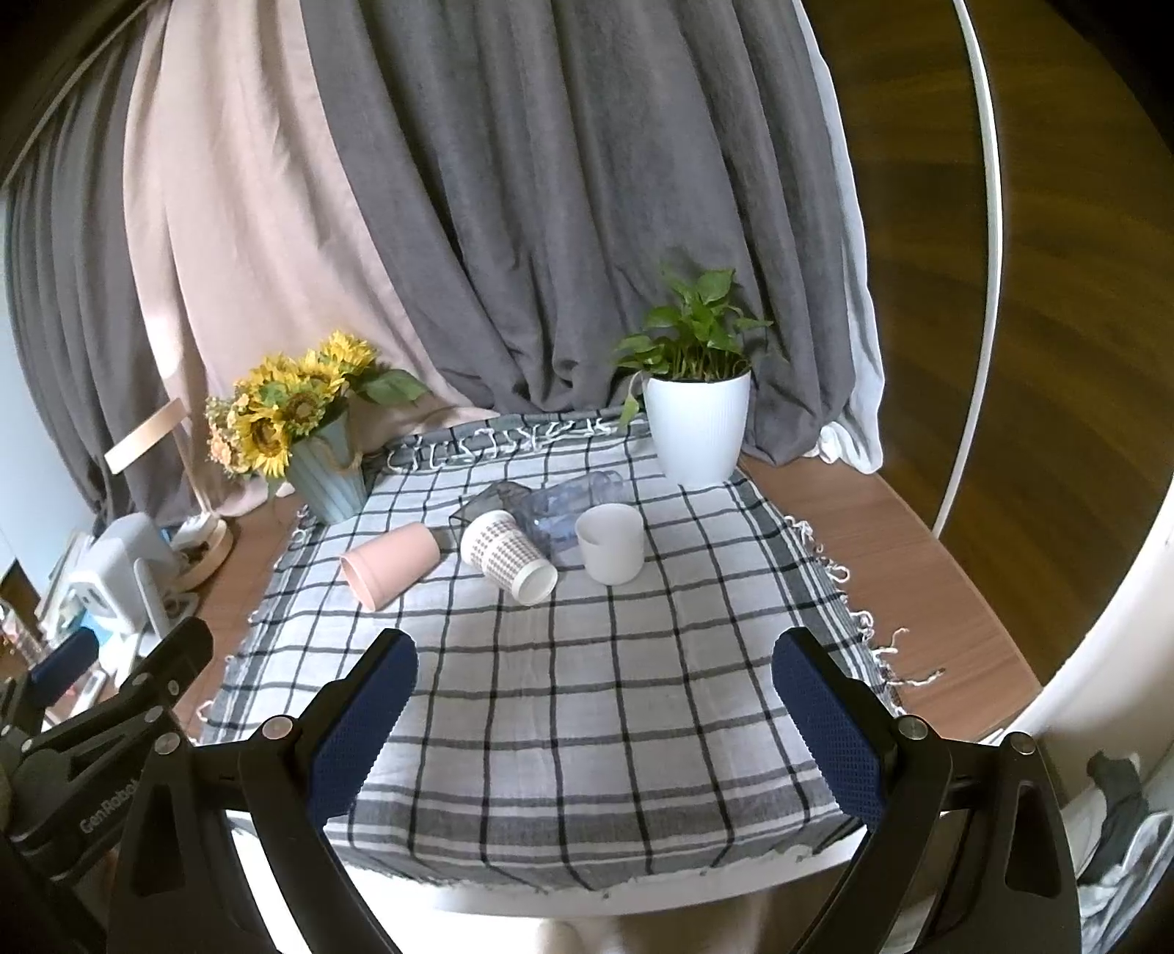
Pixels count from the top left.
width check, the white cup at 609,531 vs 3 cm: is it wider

Yes.

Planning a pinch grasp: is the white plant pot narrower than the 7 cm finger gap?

No.

